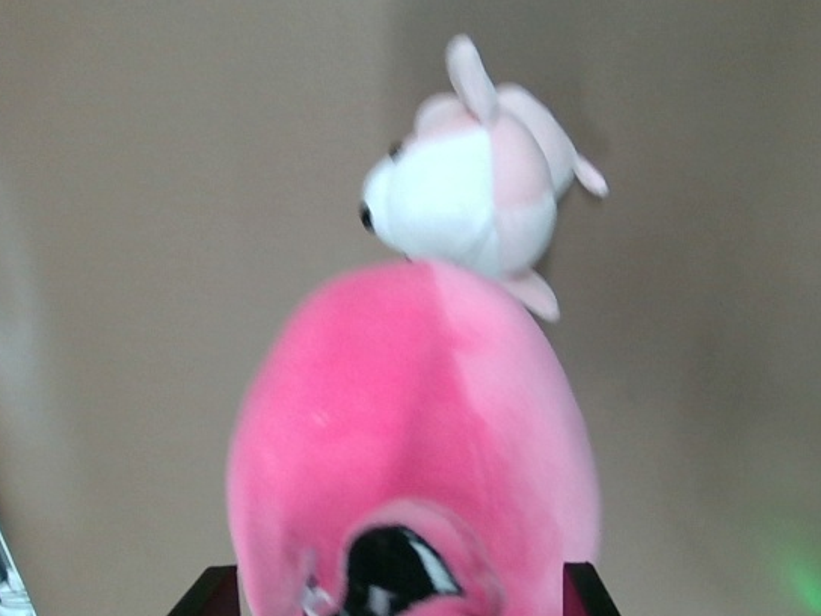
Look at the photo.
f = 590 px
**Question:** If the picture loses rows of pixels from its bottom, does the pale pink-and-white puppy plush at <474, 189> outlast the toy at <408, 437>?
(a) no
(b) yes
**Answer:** b

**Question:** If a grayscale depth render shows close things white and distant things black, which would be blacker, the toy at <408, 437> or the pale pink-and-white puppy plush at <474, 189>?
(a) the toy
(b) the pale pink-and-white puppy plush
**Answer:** b

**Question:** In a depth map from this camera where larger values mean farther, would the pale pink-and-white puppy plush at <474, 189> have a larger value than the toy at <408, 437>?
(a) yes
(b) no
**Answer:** a

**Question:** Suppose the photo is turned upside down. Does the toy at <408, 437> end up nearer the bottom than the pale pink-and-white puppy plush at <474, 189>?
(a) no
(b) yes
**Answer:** a

